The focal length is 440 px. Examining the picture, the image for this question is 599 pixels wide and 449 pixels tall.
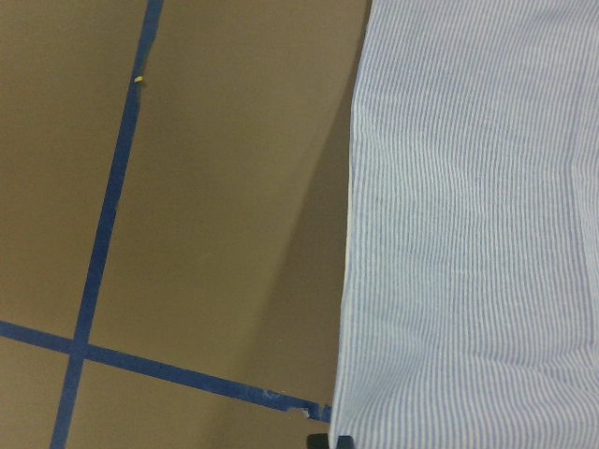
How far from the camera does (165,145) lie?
10.59 inches

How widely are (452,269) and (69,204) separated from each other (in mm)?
235

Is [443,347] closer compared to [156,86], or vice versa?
[443,347]

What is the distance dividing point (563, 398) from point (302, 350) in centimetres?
14.3

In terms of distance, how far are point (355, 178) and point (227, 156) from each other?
0.079m

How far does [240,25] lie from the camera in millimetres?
265

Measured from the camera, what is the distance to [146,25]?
0.881ft

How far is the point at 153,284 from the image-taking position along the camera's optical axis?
268 mm

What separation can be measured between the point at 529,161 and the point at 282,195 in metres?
0.145

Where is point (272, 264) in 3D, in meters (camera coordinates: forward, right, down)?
(0.263, -0.016, 0.022)

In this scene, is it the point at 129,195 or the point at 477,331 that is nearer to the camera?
the point at 477,331

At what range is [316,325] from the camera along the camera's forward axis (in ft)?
0.856

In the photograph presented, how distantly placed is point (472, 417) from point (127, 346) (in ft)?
0.659

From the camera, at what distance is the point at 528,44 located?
0.822 ft

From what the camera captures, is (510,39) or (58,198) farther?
(58,198)

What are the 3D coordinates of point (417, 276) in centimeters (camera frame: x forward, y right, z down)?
(24.4, 6.6, 2.8)

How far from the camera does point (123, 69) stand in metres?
0.270

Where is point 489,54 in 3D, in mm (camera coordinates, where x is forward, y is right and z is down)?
(253, 110, -100)

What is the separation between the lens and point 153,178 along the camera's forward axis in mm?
269

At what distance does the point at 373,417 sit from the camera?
20.3cm

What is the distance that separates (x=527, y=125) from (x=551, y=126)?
1.4cm
